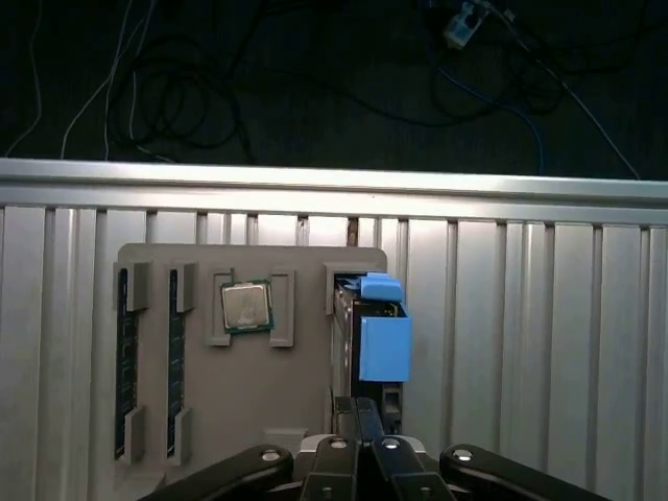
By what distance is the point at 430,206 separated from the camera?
33.2 cm

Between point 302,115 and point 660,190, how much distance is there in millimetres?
957

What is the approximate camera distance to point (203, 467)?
0.32 m

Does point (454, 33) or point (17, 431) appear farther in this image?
point (454, 33)

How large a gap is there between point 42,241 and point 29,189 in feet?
0.14

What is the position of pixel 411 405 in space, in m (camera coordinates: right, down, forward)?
(0.062, 0.119, 0.328)

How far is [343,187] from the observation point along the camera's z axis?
1.080 ft

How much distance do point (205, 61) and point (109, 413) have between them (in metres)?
1.08

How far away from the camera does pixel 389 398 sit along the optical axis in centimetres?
17.4

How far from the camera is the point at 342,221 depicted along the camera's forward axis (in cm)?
33.0

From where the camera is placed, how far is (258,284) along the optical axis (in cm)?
30.8

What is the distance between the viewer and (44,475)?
321 millimetres

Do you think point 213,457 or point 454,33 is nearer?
point 213,457

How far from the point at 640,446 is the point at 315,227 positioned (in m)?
0.32

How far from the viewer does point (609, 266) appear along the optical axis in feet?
1.09

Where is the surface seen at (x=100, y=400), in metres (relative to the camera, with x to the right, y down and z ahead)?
(-0.185, 0.115, 0.324)

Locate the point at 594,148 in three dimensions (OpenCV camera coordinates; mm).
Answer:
(747, -308, 1172)

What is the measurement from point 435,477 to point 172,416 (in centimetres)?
25.8

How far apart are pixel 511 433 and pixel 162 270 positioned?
30.6 centimetres

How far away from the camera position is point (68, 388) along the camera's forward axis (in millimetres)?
323
